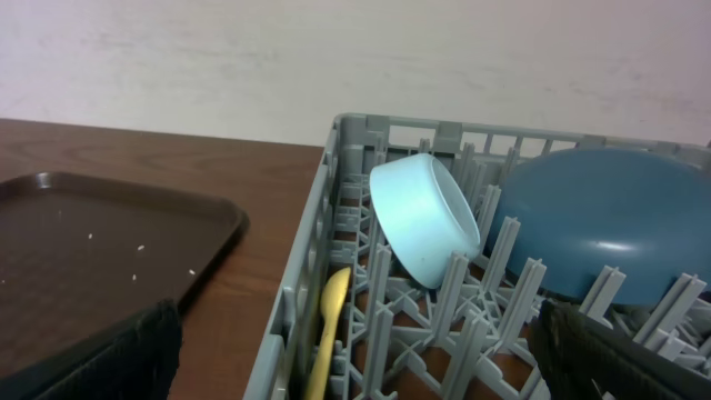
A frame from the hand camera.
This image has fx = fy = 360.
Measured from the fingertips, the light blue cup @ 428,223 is 17.5 centimeters away.
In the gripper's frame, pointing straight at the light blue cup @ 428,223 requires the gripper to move down.
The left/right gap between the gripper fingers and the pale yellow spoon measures 1.3 centimeters left.
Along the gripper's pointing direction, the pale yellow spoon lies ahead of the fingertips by 16.6 centimeters.
